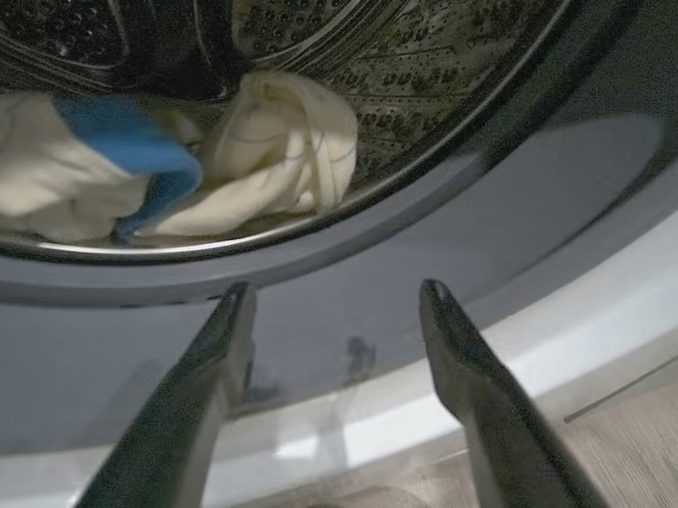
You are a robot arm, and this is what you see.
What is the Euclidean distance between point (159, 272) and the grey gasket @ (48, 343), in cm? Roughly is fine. 5 cm
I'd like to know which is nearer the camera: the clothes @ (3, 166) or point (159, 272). the clothes @ (3, 166)
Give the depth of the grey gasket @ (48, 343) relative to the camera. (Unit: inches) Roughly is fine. 6 in
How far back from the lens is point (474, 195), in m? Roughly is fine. 0.18 m
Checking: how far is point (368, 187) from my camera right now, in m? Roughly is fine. 0.20 m
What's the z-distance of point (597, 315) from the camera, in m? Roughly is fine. 0.17 m
